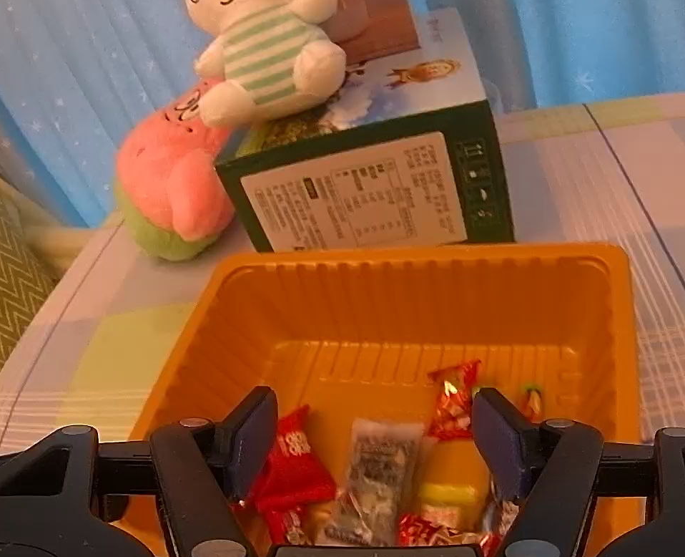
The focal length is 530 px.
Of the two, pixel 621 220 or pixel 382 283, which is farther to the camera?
pixel 621 220

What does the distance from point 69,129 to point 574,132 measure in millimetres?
1073

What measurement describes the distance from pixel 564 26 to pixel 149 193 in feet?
1.719

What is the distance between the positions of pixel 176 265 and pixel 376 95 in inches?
11.14

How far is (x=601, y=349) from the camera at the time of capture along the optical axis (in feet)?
0.840

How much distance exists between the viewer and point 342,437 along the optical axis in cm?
32.4

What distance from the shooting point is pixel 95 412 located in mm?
417

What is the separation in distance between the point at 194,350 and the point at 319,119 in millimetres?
182

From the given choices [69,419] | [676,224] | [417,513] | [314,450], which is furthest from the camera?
[69,419]

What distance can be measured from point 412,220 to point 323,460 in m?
0.183

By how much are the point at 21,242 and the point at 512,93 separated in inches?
44.70

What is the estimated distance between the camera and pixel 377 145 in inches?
13.99

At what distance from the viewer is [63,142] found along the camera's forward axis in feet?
3.720

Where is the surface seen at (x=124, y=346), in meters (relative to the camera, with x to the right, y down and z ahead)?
(-0.203, 0.063, 0.468)

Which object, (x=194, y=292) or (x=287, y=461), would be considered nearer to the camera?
(x=287, y=461)

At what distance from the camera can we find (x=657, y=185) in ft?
1.296

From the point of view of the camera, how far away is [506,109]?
22.97 inches

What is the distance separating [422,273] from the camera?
1.053 ft

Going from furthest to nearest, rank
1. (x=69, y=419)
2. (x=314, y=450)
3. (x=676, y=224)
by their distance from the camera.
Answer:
(x=69, y=419) → (x=676, y=224) → (x=314, y=450)

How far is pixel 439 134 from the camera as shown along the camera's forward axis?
1.129 ft

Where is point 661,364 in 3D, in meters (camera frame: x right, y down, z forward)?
(0.193, 0.053, 0.283)

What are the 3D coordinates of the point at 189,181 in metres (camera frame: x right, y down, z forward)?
(-0.136, -0.085, 0.456)

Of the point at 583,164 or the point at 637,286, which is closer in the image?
the point at 637,286
